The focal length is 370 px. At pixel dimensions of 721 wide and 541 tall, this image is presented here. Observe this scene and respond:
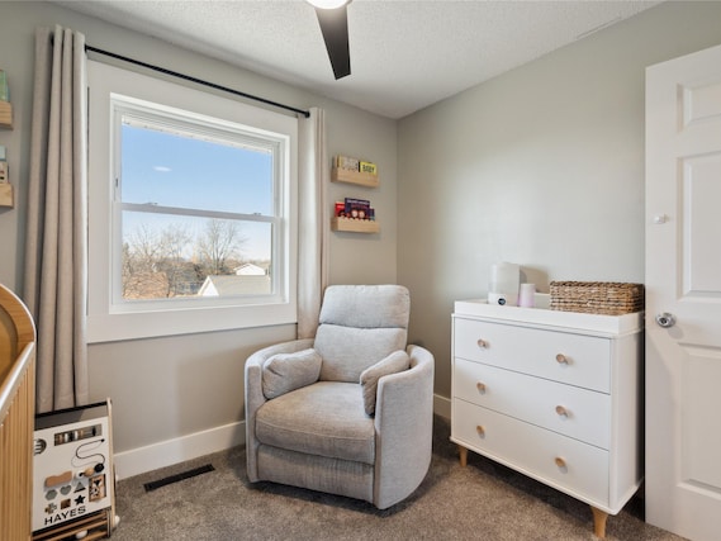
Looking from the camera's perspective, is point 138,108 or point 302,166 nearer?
point 138,108

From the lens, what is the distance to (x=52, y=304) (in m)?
1.84

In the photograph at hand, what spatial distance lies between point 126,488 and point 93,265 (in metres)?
1.20

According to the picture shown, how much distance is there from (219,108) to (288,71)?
0.54 m

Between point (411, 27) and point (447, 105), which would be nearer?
point (411, 27)

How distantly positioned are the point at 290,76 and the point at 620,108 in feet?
6.81

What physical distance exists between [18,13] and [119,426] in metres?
2.16

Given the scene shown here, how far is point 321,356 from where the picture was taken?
2476 millimetres

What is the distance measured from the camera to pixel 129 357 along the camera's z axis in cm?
215

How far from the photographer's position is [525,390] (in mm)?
1849

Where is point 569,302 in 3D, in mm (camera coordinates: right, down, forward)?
(1056, 160, 1821)

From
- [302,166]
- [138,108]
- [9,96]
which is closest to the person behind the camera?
[9,96]

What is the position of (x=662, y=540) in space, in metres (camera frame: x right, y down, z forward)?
(1.30, 1.17, 1.54)

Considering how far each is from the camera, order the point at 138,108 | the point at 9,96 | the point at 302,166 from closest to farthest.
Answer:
the point at 9,96 < the point at 138,108 < the point at 302,166

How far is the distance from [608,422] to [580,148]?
150 cm

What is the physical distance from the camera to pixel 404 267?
3.29 m

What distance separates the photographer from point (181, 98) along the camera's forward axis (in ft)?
7.54

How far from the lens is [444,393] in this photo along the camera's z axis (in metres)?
2.94

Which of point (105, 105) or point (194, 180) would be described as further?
point (194, 180)

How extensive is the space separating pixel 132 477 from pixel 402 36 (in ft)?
9.62

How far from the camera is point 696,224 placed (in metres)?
1.53

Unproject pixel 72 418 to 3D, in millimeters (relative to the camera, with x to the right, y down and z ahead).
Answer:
(-1338, 692, 1783)

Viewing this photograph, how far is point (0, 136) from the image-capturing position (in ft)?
5.98
